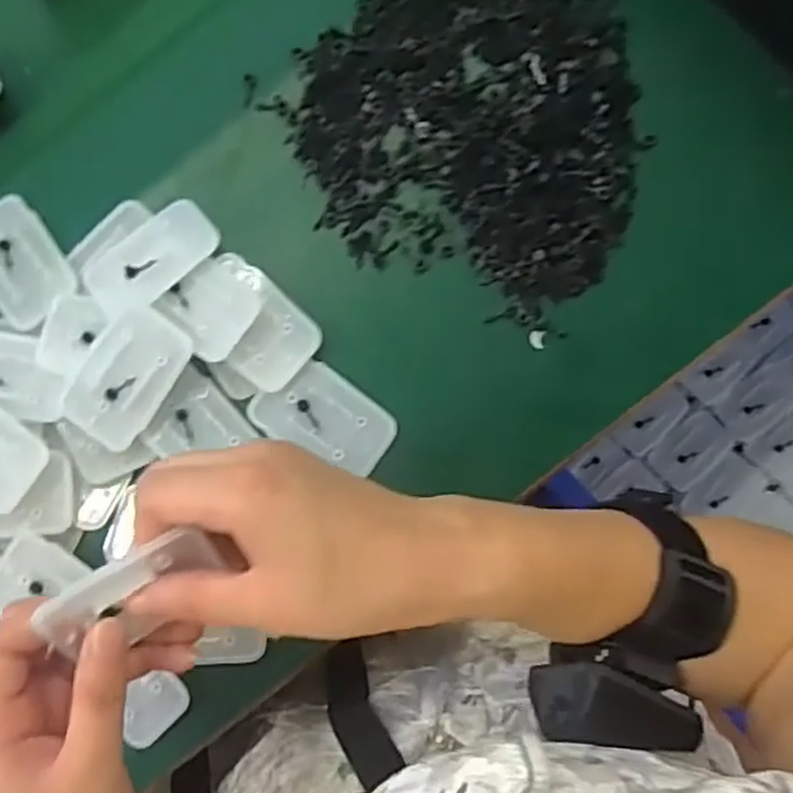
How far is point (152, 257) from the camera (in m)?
0.390
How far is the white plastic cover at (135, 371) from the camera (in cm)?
37.8
